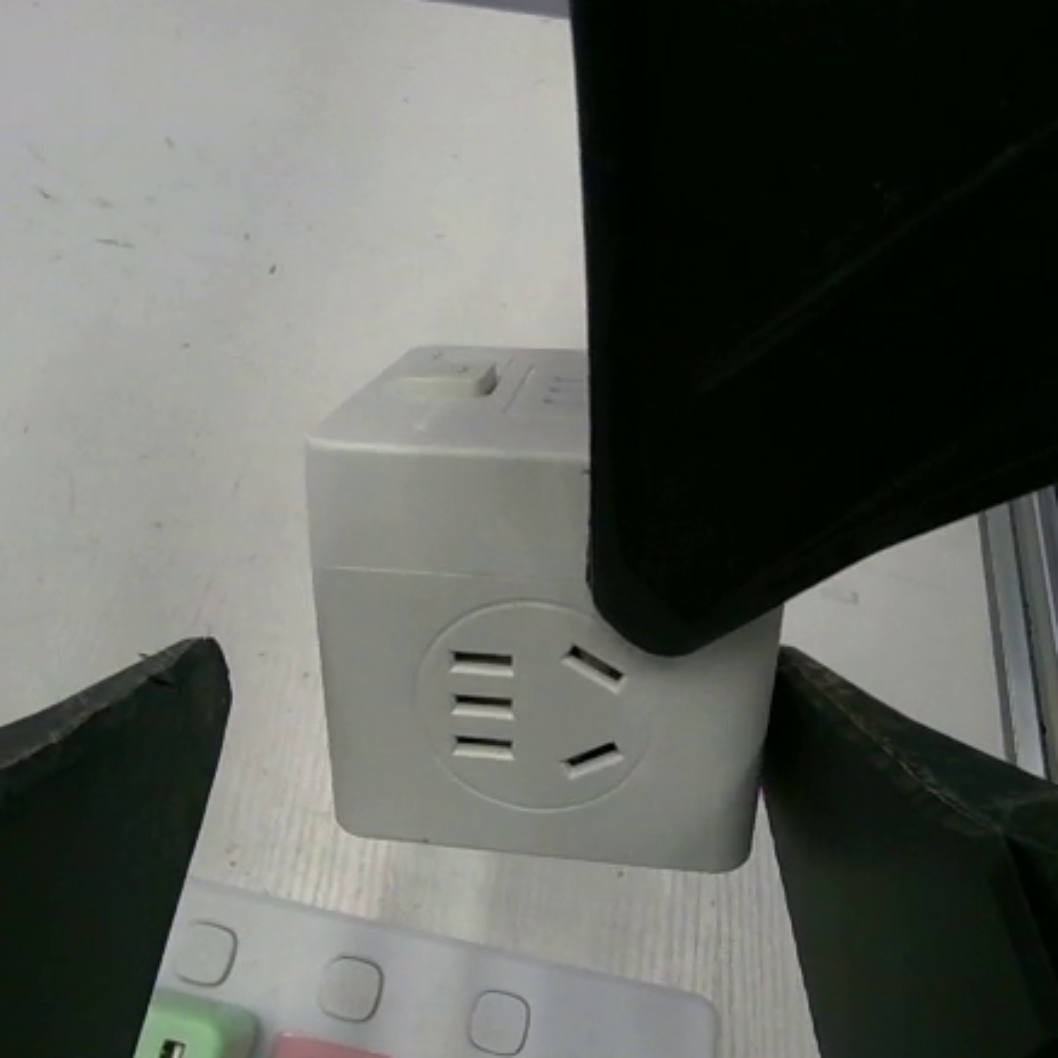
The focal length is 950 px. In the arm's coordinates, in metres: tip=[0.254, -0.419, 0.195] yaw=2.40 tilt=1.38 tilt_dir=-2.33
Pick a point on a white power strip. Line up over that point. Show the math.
White power strip: at (495, 1039)
Where the gripper would land: (482, 665)
Gap right in the picture ~ 0.008 m
Gap up in the picture ~ -0.048 m
Picture right, in the arm's axes = (cos(yaw), sin(yaw)) = (cos(2.40), sin(2.40)) = (-0.737, 0.675)
Picture up, in the arm's axes = (-sin(yaw), cos(yaw)) = (-0.675, -0.737)
Move = gap right * picture right + gap up * picture up = 0.008 * (-0.737, 0.675) + (-0.048) * (-0.675, -0.737) = (0.027, 0.041) m
New position = tip + move = (0.254, -0.419) + (0.027, 0.041) = (0.281, -0.378) m
Distance to move = sqrt(0.027**2 + 0.041**2) = 0.049 m
Already lined up (within 0.02 m)? 0.049 >= 0.02, so no
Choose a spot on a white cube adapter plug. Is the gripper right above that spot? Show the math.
White cube adapter plug: at (499, 720)
Where the gripper would land: (482, 665)
Gap right in the picture ~ 0.001 m
Gap up in the picture ~ -0.016 m
Picture right, in the arm's axes = (cos(yaw), sin(yaw)) = (cos(2.40), sin(2.40)) = (-0.737, 0.675)
Picture up, in the arm's axes = (-sin(yaw), cos(yaw)) = (-0.675, -0.737)
Move = gap right * picture right + gap up * picture up = 0.001 * (-0.737, 0.675) + (-0.016) * (-0.675, -0.737) = (0.010, 0.012) m
New position = tip + move = (0.254, -0.419) + (0.010, 0.012) = (0.264, -0.407) m
Distance to move = sqrt(0.010**2 + 0.012**2) = 0.016 m
Lined up (within 0.02 m)? 0.016 < 0.02, so yes
